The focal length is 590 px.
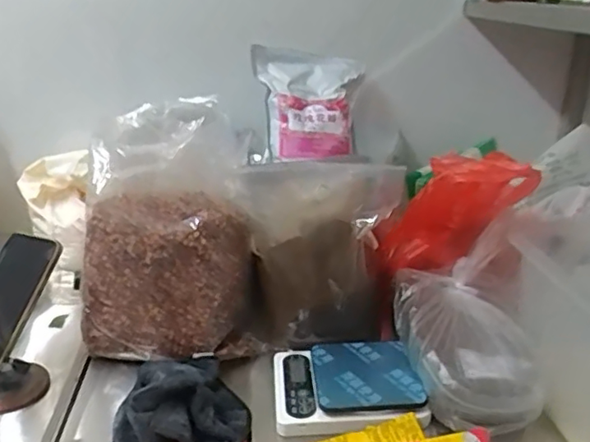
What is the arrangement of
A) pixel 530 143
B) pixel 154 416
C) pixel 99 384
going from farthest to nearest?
pixel 530 143 → pixel 99 384 → pixel 154 416

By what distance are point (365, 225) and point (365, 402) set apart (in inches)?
8.59

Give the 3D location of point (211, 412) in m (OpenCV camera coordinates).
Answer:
(-0.091, 0.209, 0.640)

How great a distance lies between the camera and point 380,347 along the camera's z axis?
739 mm

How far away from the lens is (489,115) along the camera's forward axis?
1.238 metres

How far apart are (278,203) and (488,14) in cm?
40.3

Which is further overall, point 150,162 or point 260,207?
point 260,207

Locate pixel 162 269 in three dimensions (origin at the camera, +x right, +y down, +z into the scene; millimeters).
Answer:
(-163, 59, 721)

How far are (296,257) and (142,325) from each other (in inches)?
8.31

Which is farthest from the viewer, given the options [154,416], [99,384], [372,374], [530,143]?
[530,143]

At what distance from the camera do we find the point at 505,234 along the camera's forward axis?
2.308 ft

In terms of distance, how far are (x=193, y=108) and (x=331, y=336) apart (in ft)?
1.259

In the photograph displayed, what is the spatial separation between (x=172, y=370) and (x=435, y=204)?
0.385 meters

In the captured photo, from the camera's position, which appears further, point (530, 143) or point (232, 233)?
point (530, 143)

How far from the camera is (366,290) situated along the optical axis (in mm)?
744

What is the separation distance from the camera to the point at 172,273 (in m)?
0.723

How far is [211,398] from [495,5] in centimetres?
62.9

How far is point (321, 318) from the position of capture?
77.3 centimetres

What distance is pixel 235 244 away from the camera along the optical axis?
0.735 m

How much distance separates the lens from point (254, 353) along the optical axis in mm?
792

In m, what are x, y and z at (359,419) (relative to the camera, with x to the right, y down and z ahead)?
(0.071, 0.217, 0.644)

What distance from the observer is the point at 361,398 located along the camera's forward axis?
662mm
